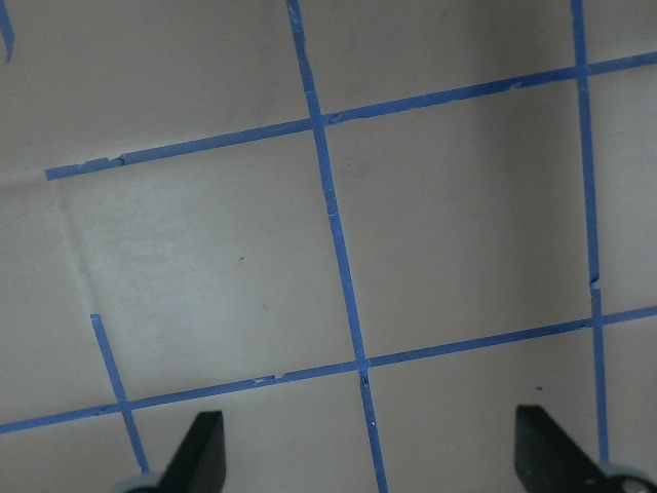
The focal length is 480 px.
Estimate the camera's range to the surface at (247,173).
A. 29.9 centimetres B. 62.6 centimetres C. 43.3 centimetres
C

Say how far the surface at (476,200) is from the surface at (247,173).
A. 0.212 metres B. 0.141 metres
A

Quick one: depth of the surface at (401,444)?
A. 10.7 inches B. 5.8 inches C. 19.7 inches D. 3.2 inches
C

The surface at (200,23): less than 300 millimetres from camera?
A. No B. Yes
A

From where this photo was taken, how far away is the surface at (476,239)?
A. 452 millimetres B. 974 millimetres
A

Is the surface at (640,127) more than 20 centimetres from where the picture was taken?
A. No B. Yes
B

